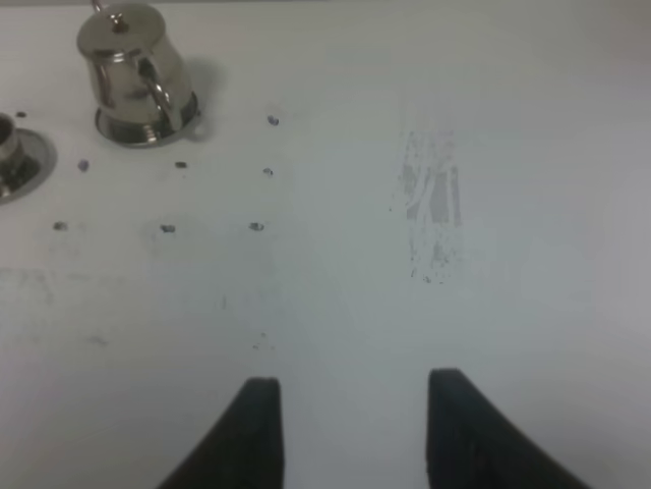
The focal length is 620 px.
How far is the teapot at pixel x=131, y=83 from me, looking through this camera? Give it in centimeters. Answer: ~52.5 centimeters
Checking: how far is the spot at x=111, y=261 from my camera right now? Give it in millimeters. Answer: ~471 millimeters
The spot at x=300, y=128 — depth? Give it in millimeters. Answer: ~556 millimeters
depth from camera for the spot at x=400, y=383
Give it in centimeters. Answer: ~39.8 centimeters
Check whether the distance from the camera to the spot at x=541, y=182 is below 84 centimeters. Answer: yes
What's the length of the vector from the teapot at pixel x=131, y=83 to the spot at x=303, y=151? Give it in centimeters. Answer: ~15.4 centimeters
